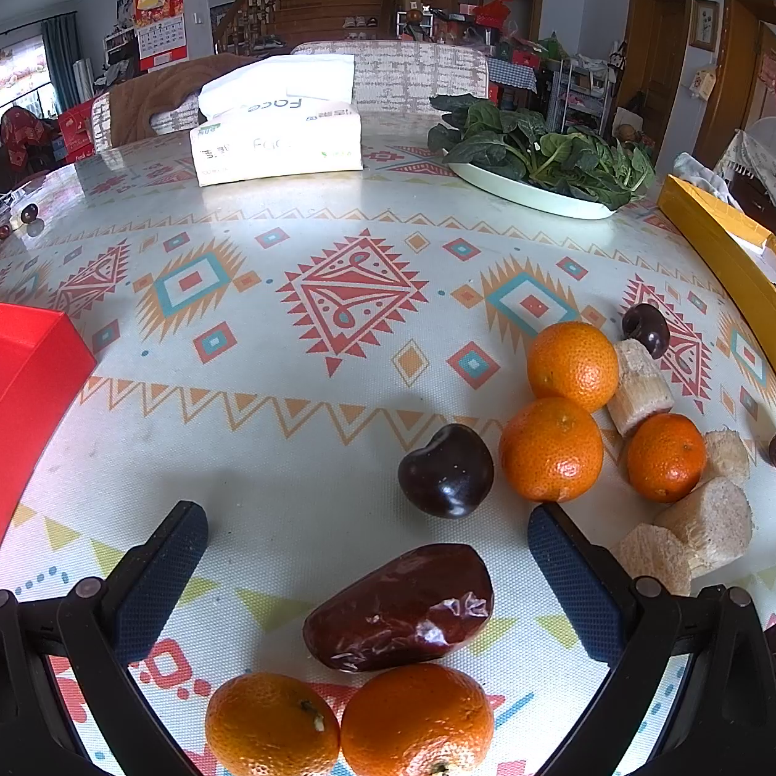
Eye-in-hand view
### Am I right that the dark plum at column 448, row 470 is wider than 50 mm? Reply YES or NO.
NO

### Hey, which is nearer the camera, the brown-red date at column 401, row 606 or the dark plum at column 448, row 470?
the brown-red date

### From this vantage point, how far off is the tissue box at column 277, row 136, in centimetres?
23.8 cm

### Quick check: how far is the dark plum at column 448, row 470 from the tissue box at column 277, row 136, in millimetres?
275 mm

